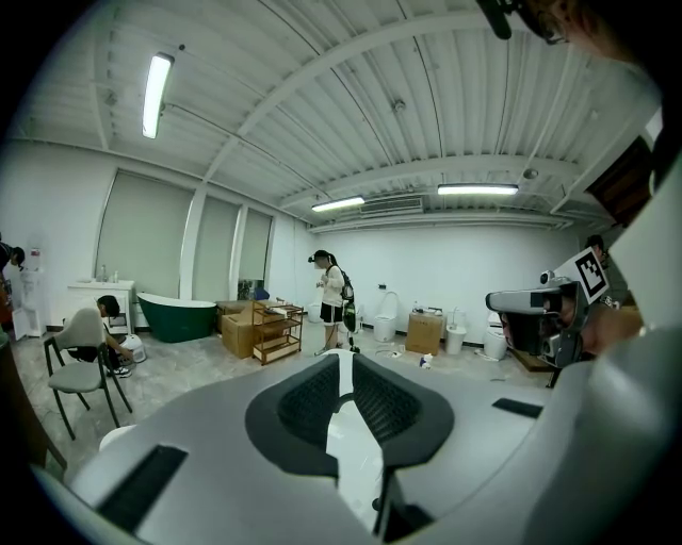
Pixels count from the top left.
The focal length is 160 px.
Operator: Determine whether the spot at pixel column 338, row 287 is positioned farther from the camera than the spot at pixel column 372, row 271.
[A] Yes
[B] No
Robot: [B] No
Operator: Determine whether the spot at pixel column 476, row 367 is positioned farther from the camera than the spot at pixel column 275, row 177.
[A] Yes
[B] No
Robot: [B] No
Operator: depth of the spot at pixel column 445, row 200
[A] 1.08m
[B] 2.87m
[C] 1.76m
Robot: [B] 2.87m
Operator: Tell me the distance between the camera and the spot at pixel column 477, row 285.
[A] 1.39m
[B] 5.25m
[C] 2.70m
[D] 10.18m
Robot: [C] 2.70m
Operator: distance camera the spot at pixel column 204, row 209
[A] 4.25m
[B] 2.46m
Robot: [B] 2.46m
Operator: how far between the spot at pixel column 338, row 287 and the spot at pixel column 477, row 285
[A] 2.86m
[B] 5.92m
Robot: [A] 2.86m
